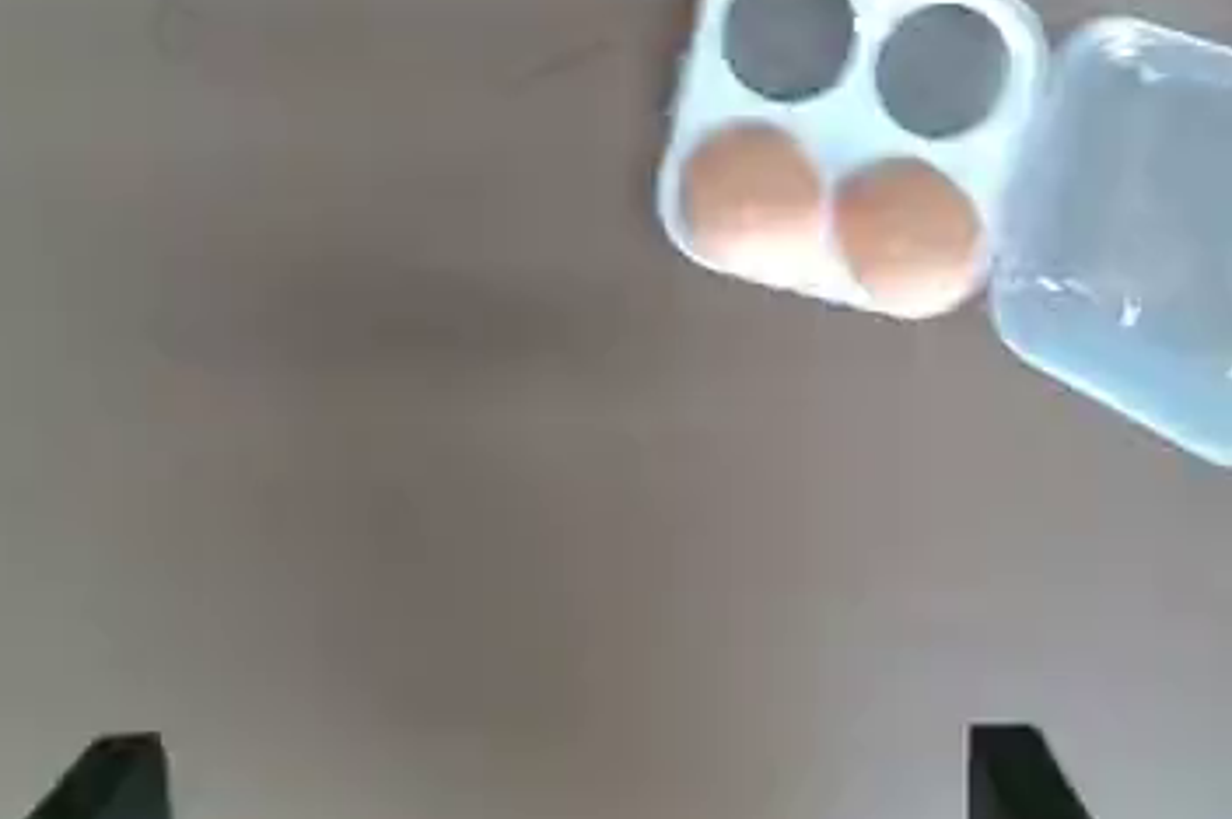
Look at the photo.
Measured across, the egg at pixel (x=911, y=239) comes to 39 millimeters.
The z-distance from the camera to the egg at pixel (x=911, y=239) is 394 millimeters.
